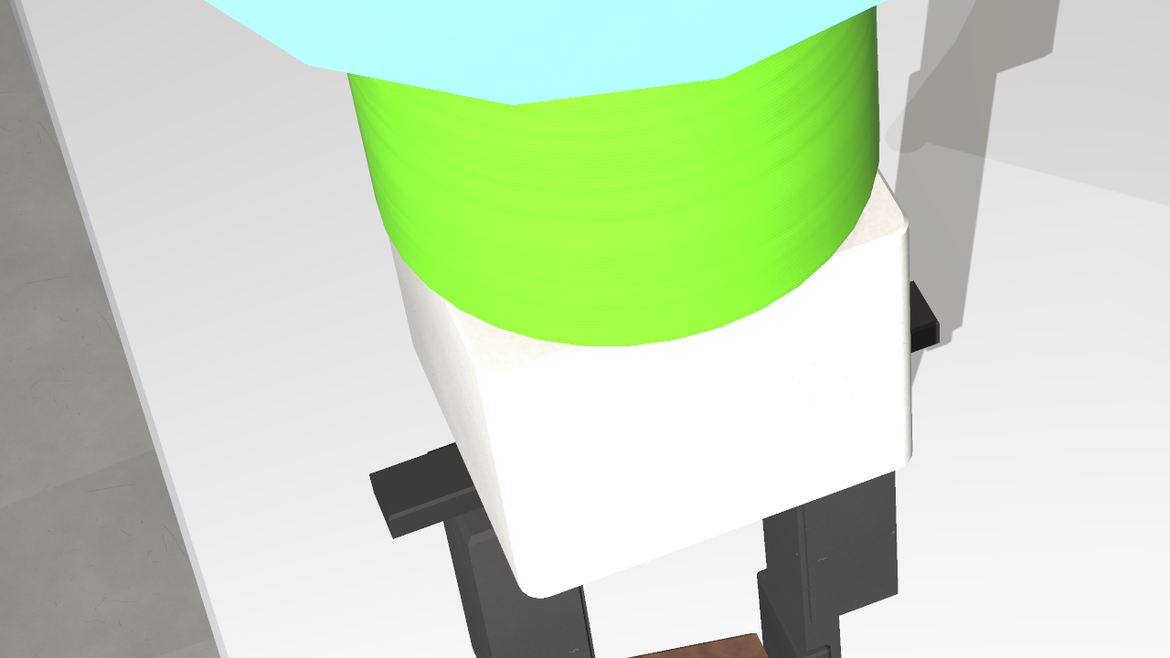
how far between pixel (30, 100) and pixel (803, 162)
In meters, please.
Best guess: 1.554 metres.
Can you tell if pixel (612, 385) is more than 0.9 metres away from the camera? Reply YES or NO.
NO
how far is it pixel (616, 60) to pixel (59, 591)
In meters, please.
Somewhere around 1.359 metres.
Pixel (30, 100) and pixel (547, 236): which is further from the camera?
Farther: pixel (30, 100)
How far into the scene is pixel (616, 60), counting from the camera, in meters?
The depth is 0.332 metres.
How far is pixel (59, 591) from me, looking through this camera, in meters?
1.647 metres.
